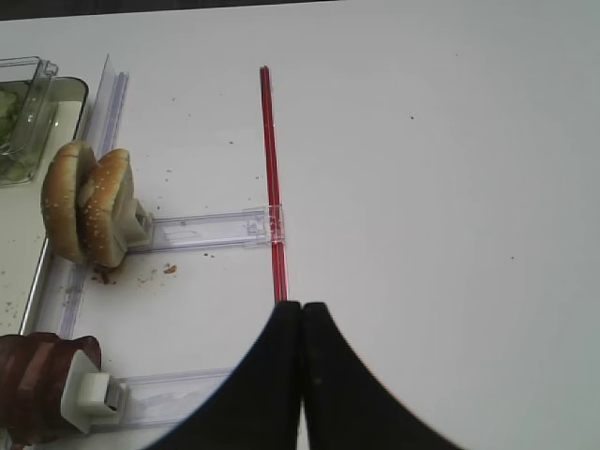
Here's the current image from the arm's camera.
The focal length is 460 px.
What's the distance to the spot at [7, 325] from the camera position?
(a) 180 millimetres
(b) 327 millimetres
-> b
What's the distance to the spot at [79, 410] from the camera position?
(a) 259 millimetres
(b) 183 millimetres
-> a
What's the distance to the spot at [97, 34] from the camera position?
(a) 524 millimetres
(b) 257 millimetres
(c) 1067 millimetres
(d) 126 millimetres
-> a
